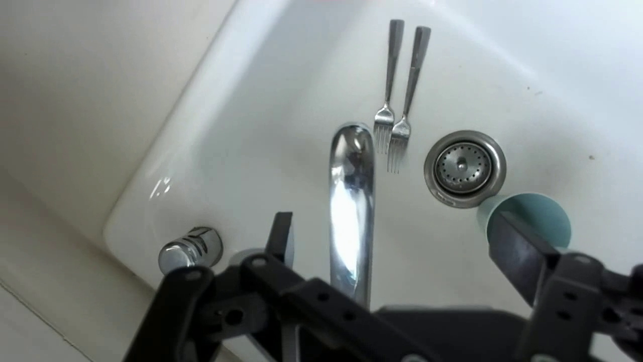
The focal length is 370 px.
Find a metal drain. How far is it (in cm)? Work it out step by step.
Location: (465, 164)
Edges: (430, 190), (499, 146)
Apparent size = √((499 − 430)² + (190 − 146)²) = 82 px
Actual size ≈ 11.6 cm
Distance from the camera = focal length × actual size ÷ apparent size = 370 × 11.6 ÷ 82 = 52.3 cm
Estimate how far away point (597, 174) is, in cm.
51.2
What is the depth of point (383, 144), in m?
0.555
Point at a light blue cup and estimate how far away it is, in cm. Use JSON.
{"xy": [534, 206], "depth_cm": 48.7}
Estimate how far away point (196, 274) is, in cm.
10.7
